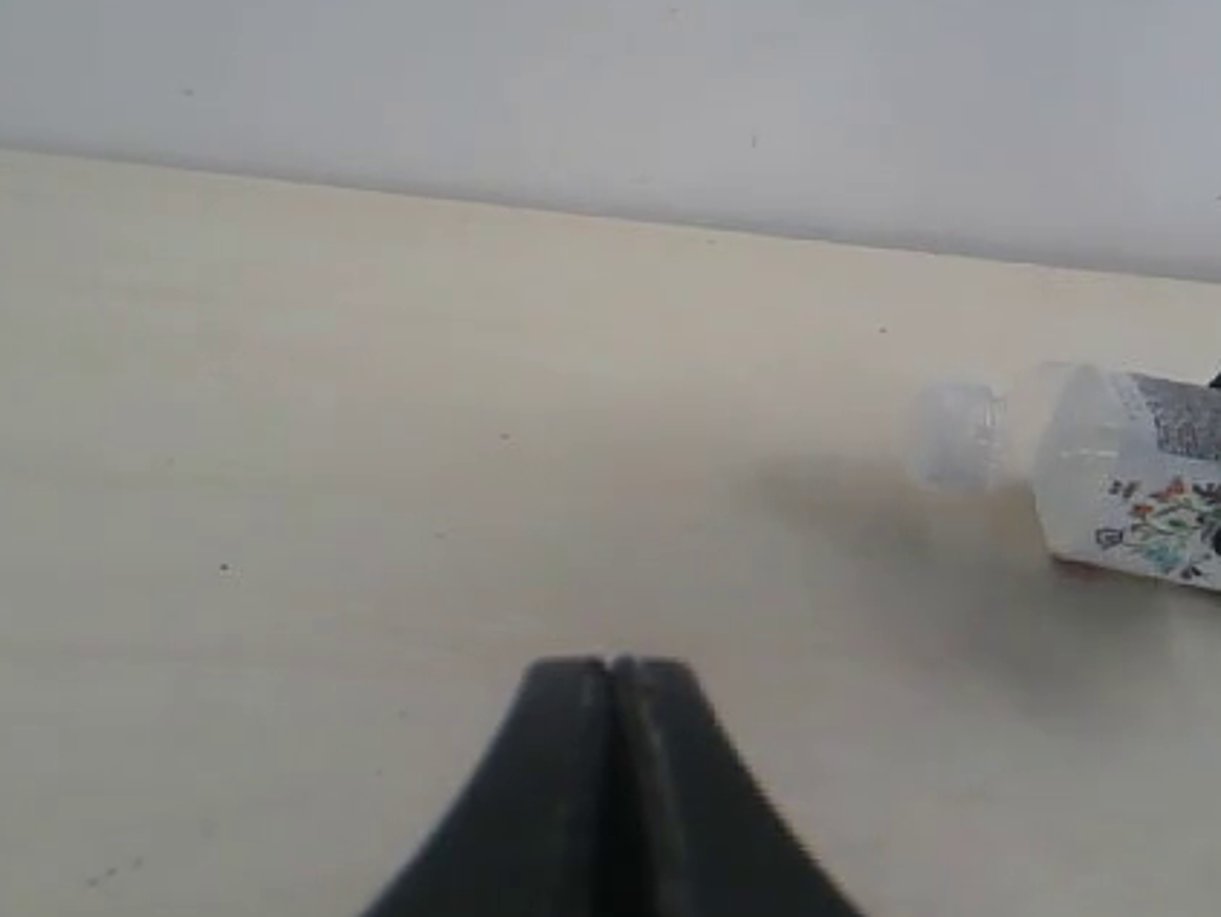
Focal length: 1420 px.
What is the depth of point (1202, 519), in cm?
48.8
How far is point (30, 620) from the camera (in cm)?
39.9
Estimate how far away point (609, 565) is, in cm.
46.6
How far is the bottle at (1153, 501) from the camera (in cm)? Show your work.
Actual size ~ 6.9 cm
Edge pixels: (1140, 573), (1176, 382)
Size in pixels = sqrt((1176 - 1140)**2 + (573 - 382)**2) = 194 px
Depth = focal length * actual size / size in pixels = 1420 * 6.9 / 194 = 50.5 cm
